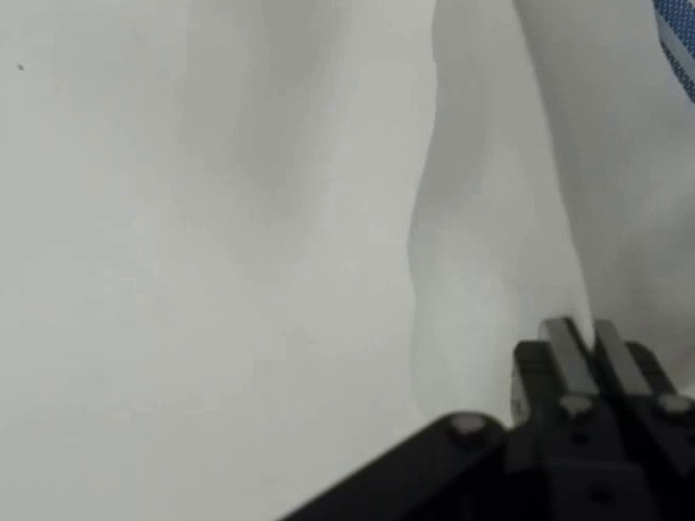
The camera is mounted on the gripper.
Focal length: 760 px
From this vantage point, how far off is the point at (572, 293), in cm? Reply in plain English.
Its depth is about 16.9 centimetres.
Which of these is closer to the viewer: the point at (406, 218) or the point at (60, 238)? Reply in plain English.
It's the point at (406, 218).
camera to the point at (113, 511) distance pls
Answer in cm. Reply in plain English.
About 43.0 centimetres from the camera.
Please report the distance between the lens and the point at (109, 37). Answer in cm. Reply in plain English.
Maybe 34.7 centimetres.
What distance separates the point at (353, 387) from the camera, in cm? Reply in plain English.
Looks like 36.2 centimetres.
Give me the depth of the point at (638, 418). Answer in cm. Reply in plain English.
About 12.2 centimetres from the camera.
